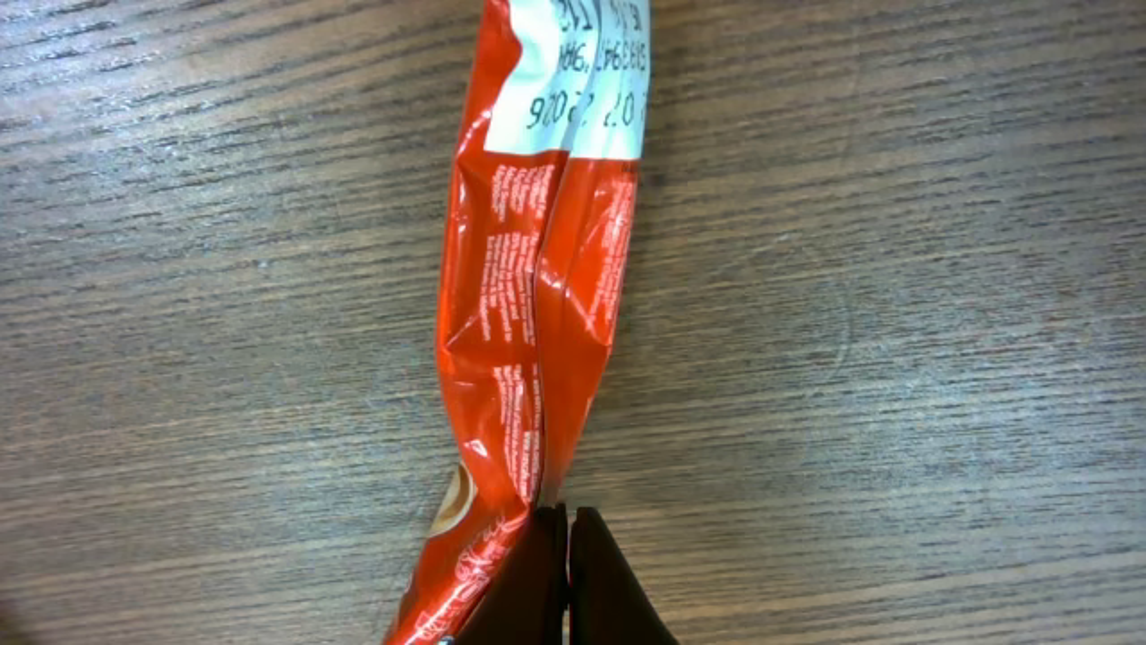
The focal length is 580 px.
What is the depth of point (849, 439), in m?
0.114
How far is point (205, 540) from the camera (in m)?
0.124
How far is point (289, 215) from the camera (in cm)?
9.8
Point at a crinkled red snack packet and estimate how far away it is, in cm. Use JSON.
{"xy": [543, 181], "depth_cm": 8.9}
